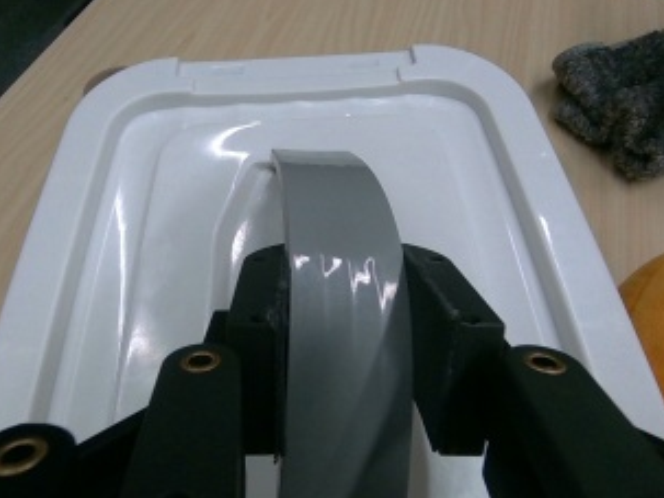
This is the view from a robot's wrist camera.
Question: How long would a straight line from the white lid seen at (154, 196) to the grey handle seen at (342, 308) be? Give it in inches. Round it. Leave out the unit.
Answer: 5

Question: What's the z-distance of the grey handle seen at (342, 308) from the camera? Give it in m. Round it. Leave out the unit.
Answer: 0.09

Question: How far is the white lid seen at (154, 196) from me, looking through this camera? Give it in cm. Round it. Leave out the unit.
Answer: 19

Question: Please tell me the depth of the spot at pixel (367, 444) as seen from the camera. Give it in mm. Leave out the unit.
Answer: 83

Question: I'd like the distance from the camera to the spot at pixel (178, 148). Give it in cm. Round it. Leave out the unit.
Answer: 20

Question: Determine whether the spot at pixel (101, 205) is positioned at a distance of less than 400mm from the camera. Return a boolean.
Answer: True

